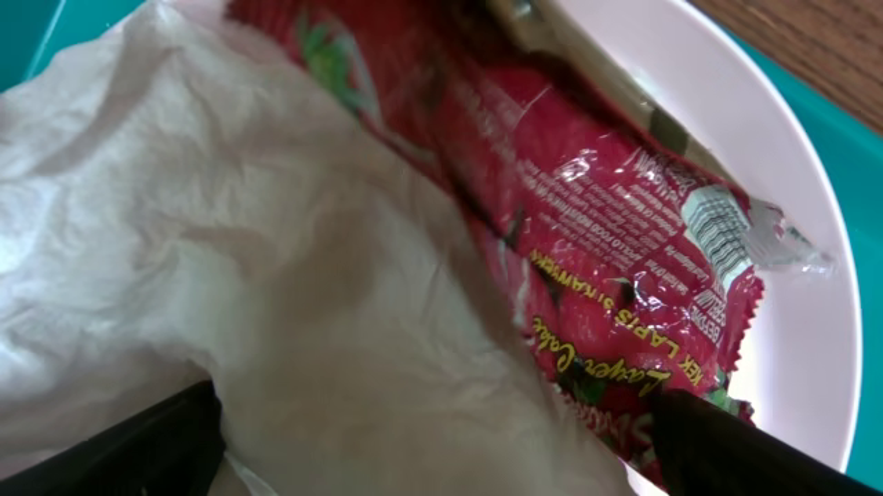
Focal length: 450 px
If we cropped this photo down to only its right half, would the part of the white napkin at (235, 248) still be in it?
no
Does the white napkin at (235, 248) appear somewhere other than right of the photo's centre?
yes
